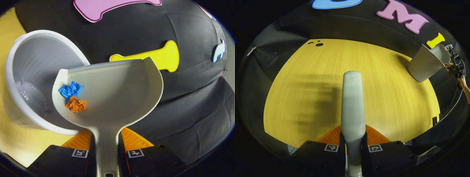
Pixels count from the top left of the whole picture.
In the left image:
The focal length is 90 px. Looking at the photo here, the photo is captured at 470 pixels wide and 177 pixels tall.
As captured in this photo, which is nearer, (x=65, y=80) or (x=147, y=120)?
(x=65, y=80)

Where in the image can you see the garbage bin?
(37, 66)

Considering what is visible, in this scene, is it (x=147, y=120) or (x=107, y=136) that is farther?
(x=147, y=120)

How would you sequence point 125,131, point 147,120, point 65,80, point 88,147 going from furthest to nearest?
point 147,120 > point 65,80 > point 125,131 > point 88,147

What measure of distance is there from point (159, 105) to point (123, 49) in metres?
0.456

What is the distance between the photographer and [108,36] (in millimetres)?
225

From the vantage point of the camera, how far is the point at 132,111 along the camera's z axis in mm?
147

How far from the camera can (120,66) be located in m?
0.173

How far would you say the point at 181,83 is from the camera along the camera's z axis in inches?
16.94

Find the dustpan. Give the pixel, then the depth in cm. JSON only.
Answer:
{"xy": [120, 95], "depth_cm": 15.7}

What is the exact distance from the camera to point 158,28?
22.1 centimetres

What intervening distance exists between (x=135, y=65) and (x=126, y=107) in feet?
0.294

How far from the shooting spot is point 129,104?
5.95 inches

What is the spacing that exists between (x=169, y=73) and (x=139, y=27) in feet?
0.829

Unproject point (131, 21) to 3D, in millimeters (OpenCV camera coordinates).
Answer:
(49, -216, 198)

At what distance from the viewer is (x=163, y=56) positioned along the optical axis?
0.922 ft

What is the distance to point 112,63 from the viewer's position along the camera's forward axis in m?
0.175

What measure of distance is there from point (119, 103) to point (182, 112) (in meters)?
0.593

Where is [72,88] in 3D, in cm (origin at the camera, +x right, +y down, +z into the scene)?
(-8.3, -0.1, 15.9)
